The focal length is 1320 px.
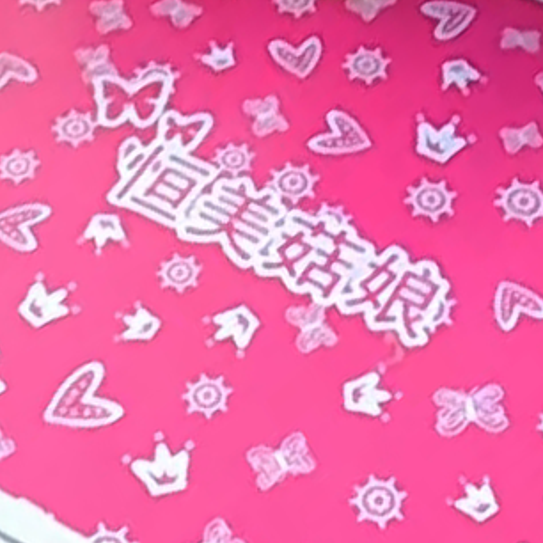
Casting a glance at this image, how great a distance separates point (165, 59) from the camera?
0.473 meters

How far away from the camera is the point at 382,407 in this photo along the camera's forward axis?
0.397 metres

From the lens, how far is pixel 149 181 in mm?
445

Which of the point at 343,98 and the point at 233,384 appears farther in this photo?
the point at 343,98

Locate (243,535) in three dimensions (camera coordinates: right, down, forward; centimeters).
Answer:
(-0.7, 7.3, 37.4)

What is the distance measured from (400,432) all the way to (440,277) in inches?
2.21

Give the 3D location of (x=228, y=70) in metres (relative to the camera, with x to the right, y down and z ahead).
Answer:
(-0.015, -0.072, 0.471)

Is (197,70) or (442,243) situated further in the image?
(197,70)

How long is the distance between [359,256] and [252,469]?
0.082 m

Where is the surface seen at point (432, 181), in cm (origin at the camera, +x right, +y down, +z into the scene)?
(5.4, -3.0, 44.3)

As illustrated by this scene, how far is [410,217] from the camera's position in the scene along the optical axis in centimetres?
43.6

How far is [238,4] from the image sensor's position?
19.28 inches

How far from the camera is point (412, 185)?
1.457 feet

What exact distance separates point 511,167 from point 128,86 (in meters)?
0.138

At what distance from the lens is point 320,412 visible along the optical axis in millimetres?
396

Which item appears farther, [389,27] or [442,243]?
[389,27]

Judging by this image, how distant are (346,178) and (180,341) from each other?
3.23 inches

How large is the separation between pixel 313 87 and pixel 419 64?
4.0 cm

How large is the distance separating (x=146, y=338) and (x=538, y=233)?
0.132 m

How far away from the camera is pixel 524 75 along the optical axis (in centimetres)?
46.9

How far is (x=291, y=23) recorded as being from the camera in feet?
1.587
